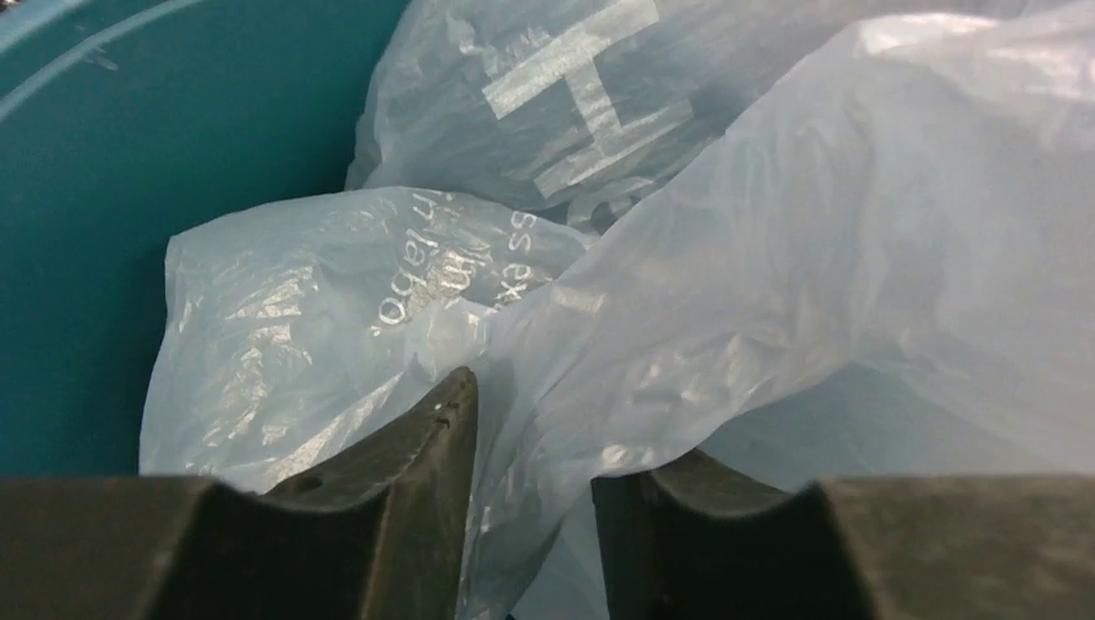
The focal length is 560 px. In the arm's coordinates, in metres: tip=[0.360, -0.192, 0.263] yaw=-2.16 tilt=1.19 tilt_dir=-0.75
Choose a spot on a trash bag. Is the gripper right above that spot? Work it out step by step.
Trash bag: pixel (549, 102)
Spot straight below the gripper: (528, 381)
Offset right in the image ≈ 0.002 m
Offset up in the image ≈ 0.081 m
Image right, in the arm's axes = (cos(yaw), sin(yaw)) = (cos(-2.16), sin(-2.16)) = (-0.556, -0.831)
Image up, in the arm's axes = (-sin(yaw), cos(yaw)) = (0.831, -0.556)
Move = offset right * image right + offset up * image up = 0.002 * (-0.556, -0.831) + 0.081 * (0.831, -0.556) = (0.066, -0.047) m
Target = tip + move = (0.360, -0.192) + (0.066, -0.047) = (0.426, -0.239) m
Distance to move = sqrt(0.066^2 + (-0.047)^2) = 0.081 m
Lined up (within 0.02 m)? 0.081 >= 0.02, so no
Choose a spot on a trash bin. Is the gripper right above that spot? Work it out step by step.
Trash bin: pixel (184, 102)
Spot straight below the gripper: (528, 381)
Offset right in the image ≈ -0.091 m
Offset up in the image ≈ 0.064 m
Image right, in the arm's axes = (cos(yaw), sin(yaw)) = (cos(-2.16), sin(-2.16)) = (-0.556, -0.831)
Image up, in the arm's axes = (-sin(yaw), cos(yaw)) = (0.831, -0.556)
Move = offset right * image right + offset up * image up = -0.091 * (-0.556, -0.831) + 0.064 * (0.831, -0.556) = (0.104, 0.040) m
Target = tip + move = (0.360, -0.192) + (0.104, 0.040) = (0.464, -0.152) m
Distance to move = sqrt(0.104^2 + 0.040^2) = 0.111 m
Lined up (within 0.02 m)? 0.111 >= 0.02, so no
